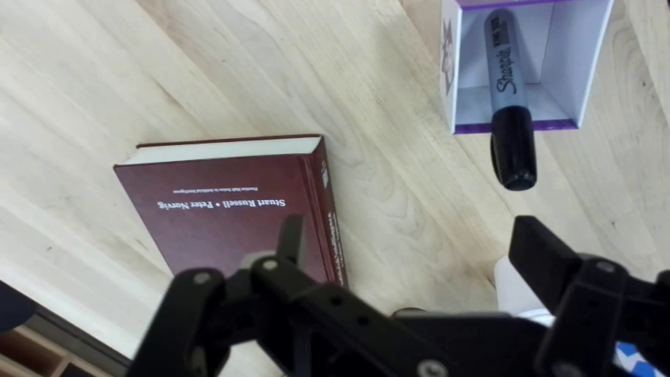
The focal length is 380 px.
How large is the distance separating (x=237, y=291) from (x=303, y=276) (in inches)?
0.78

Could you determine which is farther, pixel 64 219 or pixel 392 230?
pixel 64 219

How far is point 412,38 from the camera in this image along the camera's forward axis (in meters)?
0.30

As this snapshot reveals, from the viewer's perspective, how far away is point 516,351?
0.09m

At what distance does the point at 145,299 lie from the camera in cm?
54.7

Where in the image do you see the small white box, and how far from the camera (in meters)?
(570, 57), 0.252 meters

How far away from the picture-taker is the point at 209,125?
370 millimetres

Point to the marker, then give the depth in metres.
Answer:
(506,84), 0.244 metres

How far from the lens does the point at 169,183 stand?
0.37 m

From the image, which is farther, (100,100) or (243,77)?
(100,100)

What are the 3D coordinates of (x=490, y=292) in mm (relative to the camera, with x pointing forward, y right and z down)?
(461, 184, 124)

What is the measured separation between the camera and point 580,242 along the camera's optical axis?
403mm

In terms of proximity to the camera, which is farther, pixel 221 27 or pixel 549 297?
pixel 221 27

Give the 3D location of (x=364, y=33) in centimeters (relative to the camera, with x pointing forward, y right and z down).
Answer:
(30.6, 2.1, -12.4)

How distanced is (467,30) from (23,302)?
149.4cm

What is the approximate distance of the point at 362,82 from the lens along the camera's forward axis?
1.078 ft

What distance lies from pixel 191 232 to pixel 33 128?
7.58 inches

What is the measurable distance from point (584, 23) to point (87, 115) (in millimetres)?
423

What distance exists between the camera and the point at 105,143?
15.61 inches
